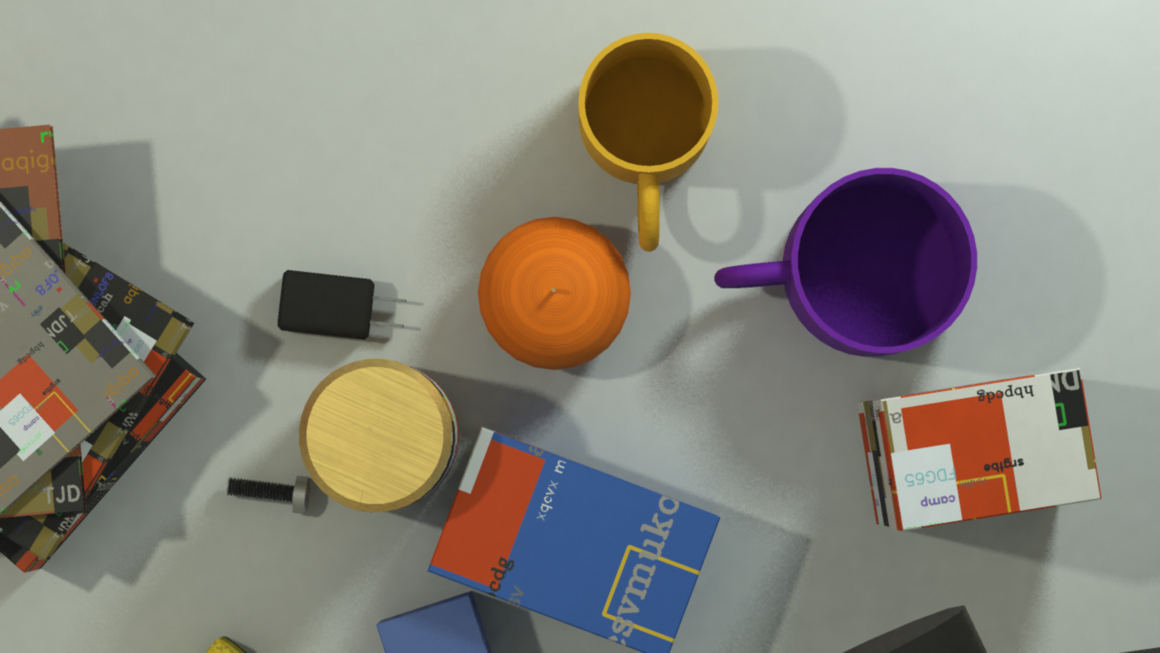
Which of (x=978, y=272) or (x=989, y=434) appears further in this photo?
(x=978, y=272)

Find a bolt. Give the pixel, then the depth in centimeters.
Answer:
(273, 491), 194.5 centimeters

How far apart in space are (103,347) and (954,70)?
45.7cm

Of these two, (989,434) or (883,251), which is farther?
(883,251)

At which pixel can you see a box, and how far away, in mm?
(979, 450), 1803 mm

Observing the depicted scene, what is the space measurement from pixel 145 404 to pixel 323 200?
0.15m

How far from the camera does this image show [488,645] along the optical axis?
193.9 centimetres

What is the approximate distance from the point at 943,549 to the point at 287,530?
33.4 cm

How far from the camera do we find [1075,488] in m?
1.80

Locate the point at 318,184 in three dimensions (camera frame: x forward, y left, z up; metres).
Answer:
(1.962, 0.133, 0.073)

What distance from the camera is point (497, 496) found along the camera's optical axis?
1889 millimetres

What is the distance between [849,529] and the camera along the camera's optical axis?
1.96 meters

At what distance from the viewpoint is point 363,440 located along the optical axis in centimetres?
184.9

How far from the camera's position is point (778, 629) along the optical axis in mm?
1956

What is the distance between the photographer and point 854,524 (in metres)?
1.96

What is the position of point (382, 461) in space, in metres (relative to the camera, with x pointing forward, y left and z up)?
(1.848, 0.095, -0.065)

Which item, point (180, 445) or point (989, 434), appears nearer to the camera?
point (989, 434)

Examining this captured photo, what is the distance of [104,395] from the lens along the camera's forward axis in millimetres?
1859

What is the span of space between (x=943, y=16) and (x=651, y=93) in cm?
15.4
